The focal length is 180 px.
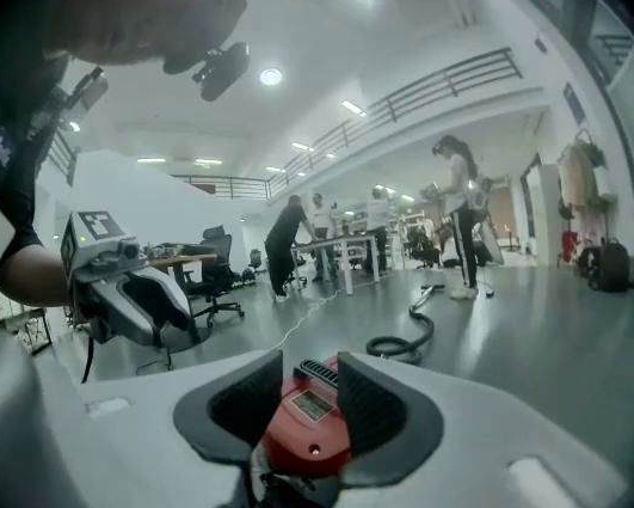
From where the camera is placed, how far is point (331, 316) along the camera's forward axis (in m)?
1.578

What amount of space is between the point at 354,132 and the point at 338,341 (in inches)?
169.69

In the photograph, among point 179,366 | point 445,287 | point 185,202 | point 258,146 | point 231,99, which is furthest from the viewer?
point 258,146

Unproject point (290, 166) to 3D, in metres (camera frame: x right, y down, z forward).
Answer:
(-0.837, -2.833, 5.471)

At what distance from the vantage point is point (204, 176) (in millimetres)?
4804

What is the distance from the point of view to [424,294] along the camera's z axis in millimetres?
1529

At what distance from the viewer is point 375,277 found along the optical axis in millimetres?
2600

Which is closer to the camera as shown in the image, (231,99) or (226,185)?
(231,99)

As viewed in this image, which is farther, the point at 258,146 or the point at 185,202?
the point at 258,146

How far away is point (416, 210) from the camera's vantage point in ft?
21.799

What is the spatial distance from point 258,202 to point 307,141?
128.09 inches

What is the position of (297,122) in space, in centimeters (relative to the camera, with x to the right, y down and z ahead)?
(-63.3, -455.9, 543.2)

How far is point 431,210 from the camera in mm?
6346

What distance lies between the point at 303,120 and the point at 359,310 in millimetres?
6373

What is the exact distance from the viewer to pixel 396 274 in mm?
2900

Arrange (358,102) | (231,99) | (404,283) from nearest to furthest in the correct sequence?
(404,283), (231,99), (358,102)

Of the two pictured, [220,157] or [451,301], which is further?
[220,157]

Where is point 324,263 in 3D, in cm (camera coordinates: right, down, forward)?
(13.8, 18.2, 340.8)

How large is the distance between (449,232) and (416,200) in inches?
159.51

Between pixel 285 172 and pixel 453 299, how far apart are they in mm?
5770

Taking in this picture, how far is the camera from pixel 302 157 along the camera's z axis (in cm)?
508.6

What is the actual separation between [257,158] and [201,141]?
8.138 feet

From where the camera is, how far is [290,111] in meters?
4.887
